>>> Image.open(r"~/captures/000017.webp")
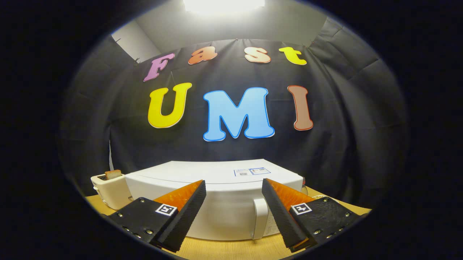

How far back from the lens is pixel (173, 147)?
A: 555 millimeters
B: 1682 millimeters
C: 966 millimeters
A
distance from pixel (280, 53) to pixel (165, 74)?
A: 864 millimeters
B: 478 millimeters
A
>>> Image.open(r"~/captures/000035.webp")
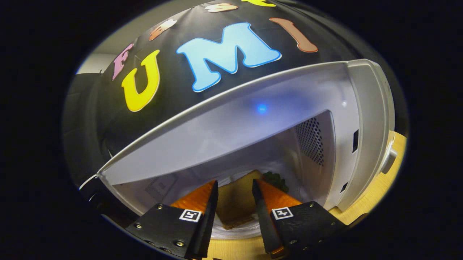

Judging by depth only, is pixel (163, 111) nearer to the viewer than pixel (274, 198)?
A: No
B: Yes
A
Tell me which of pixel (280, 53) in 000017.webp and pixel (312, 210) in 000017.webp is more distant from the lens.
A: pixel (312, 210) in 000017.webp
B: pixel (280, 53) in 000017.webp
B
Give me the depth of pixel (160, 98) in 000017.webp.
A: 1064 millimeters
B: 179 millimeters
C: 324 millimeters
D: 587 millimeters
D
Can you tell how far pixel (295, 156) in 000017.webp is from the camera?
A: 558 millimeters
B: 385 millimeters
A
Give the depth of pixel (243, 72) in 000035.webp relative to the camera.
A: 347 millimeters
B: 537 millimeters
A
